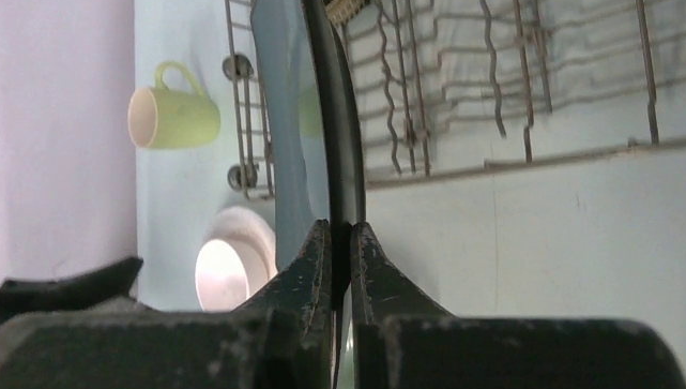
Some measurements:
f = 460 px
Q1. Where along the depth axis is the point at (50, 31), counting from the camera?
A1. 0.756m, roughly.

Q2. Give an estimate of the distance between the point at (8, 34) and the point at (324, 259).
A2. Just about 0.844m.

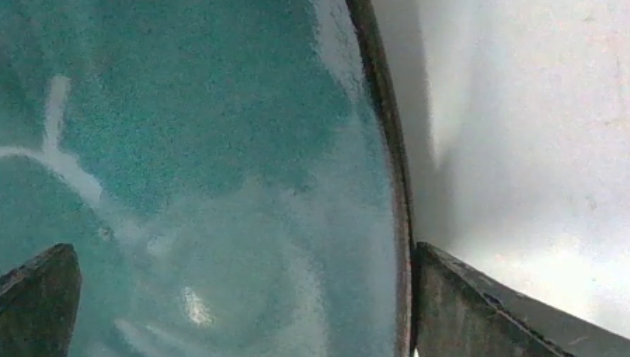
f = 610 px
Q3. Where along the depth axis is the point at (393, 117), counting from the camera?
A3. 0.132m, roughly.

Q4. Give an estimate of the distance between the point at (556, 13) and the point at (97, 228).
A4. Just about 0.143m.

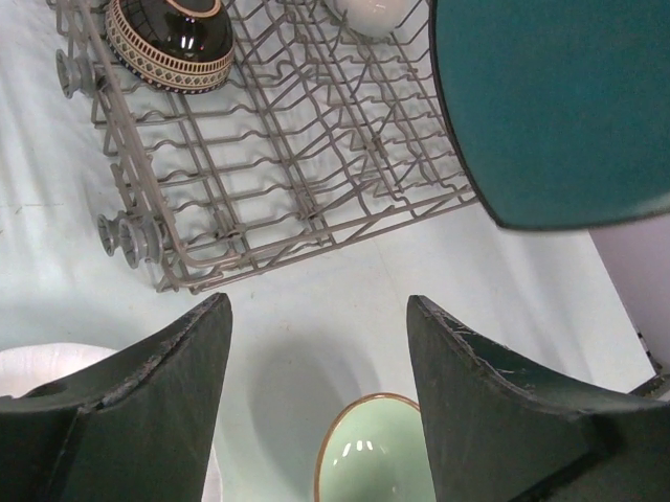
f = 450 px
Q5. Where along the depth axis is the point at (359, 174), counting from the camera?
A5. 0.477m, roughly.

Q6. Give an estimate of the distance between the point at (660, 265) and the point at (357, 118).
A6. Just about 0.544m.

